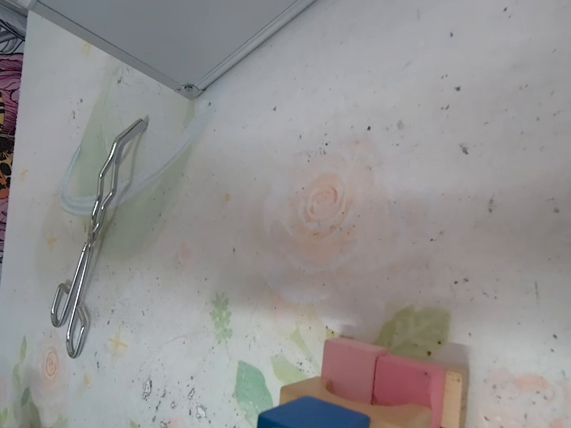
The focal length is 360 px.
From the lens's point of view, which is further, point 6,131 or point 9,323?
point 6,131

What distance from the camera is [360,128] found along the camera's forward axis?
219mm

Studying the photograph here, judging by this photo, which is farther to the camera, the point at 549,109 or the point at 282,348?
the point at 282,348

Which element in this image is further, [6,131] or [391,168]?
[6,131]

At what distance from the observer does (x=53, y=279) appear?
0.451 meters

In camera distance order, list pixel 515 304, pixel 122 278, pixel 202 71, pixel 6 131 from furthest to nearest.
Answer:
pixel 6 131 > pixel 122 278 > pixel 202 71 > pixel 515 304

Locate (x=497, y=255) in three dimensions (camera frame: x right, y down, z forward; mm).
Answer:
(100, 18, 155)

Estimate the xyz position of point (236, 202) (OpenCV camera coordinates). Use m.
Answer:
(-0.034, -0.006, 0.277)

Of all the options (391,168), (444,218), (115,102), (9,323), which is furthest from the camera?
(9,323)

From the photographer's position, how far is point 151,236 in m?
0.339

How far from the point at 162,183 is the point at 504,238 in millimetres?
280

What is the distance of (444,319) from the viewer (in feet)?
0.541

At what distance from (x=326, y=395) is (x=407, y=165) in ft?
0.393

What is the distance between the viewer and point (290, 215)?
0.241m

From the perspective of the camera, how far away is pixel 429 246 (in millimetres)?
177

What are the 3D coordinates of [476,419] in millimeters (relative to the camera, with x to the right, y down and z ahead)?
(89, 90, 146)

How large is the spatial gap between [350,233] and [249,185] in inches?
3.65

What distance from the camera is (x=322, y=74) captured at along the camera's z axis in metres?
0.245

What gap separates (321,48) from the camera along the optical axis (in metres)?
0.250

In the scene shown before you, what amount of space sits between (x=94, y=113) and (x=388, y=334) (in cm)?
39.9

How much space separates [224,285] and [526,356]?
200mm

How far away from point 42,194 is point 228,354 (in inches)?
14.67

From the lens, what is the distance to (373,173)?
207 millimetres
